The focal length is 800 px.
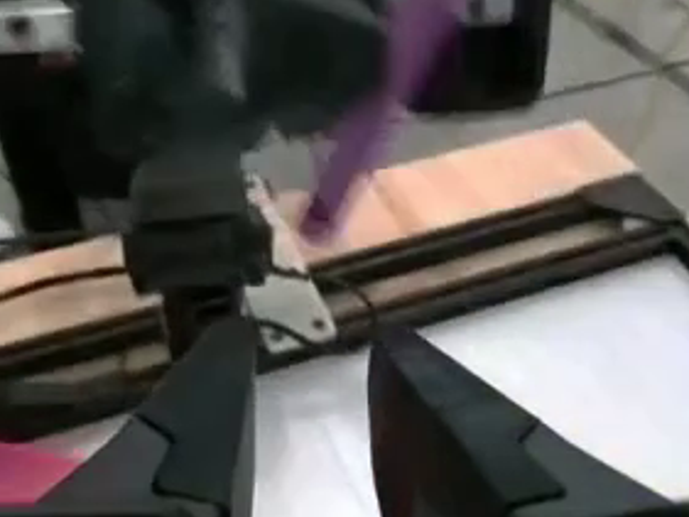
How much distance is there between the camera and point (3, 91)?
0.23 metres

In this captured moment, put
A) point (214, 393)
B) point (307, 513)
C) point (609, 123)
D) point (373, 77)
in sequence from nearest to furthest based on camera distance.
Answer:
point (214, 393), point (373, 77), point (307, 513), point (609, 123)

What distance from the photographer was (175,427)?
2.79 inches

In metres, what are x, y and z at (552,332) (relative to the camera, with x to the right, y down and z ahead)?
(0.144, 0.051, 0.592)

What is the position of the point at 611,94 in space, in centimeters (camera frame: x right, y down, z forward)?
(71.6, -45.1, 226.9)

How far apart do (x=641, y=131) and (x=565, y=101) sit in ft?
0.69

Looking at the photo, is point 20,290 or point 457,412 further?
point 20,290

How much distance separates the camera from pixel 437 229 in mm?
638

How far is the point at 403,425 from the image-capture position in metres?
0.09

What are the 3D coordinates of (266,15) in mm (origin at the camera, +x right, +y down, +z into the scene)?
(-19, -57, 183)

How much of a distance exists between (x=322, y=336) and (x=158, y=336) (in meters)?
0.12

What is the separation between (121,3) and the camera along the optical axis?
204mm

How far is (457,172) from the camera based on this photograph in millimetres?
702

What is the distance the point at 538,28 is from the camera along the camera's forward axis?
281mm

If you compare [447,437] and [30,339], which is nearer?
[447,437]

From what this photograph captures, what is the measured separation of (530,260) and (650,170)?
1.55 meters

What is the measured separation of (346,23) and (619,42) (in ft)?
8.19

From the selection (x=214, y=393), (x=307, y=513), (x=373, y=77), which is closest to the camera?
(x=214, y=393)

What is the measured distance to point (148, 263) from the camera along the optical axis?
1.572 feet

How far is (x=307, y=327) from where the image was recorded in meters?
0.55

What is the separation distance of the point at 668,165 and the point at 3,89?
2.03 m

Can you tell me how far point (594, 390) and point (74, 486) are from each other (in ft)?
1.75

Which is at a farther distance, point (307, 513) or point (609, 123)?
point (609, 123)
